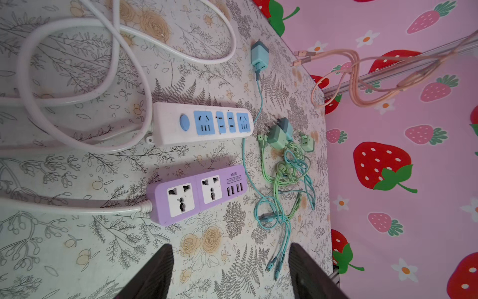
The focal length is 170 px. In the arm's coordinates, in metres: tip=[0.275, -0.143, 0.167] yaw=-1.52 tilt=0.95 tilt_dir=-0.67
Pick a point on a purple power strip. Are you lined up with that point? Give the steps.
Purple power strip: at (199, 193)
Going straight down, the gripper lands at: (142, 220)
Gap right in the image ≈ 0.063 m
Gap up in the image ≈ 0.030 m
Image right, in the arm's axes = (cos(yaw), sin(yaw)) = (cos(-1.52), sin(-1.52)) = (0.051, -0.999)
Image up, in the arm's axes = (-sin(yaw), cos(yaw)) = (0.999, 0.051)
Move = gap right × image right + gap up × image up = 0.063 × (0.051, -0.999) + 0.030 × (0.999, 0.051) = (0.033, -0.061) m
Target = tip + move = (0.275, -0.143) + (0.033, -0.061) = (0.308, -0.204) m
Distance to move = √(0.033² + (-0.061)²) = 0.069 m
Lined up (within 0.02 m)? 0.069 ≥ 0.02, so no
